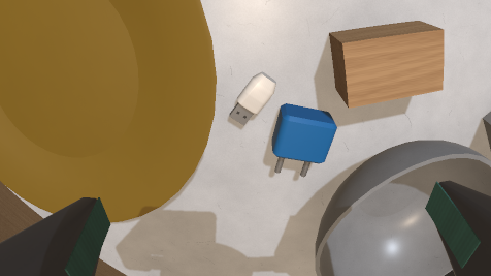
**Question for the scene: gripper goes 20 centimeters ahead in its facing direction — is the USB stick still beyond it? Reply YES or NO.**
NO

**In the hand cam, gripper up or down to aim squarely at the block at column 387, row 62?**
up

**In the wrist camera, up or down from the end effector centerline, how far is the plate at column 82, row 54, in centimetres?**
up 2.0

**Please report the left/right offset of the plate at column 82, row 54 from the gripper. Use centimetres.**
left 11.8

